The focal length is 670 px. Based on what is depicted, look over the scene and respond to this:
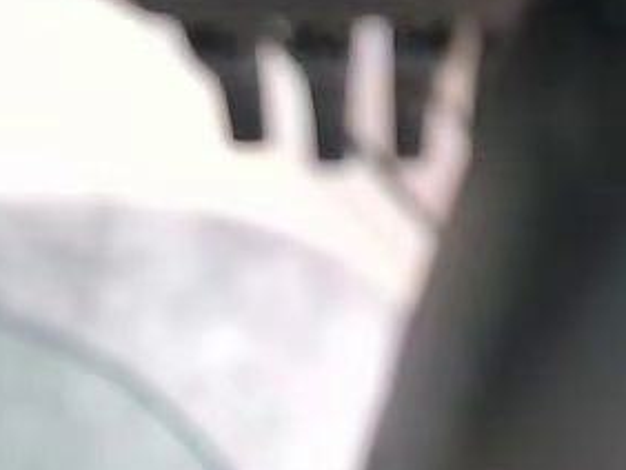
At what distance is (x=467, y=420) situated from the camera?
6.7 cm

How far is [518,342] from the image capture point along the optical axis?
5.9 centimetres

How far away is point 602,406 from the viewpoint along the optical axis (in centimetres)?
5.9

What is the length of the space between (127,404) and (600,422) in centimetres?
20.6

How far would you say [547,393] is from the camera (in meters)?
0.06

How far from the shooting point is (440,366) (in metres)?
0.07

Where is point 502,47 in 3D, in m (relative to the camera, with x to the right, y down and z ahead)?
(0.017, -0.017, 0.059)

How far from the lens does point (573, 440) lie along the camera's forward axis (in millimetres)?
63

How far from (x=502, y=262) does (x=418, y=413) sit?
23 mm

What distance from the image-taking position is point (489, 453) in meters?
0.07

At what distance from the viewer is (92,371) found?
0.23 meters

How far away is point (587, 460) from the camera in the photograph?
0.06 metres

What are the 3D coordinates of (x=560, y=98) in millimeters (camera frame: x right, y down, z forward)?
(19, -11, 50)

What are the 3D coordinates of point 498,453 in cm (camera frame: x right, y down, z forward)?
(1.9, 2.2, 6.7)
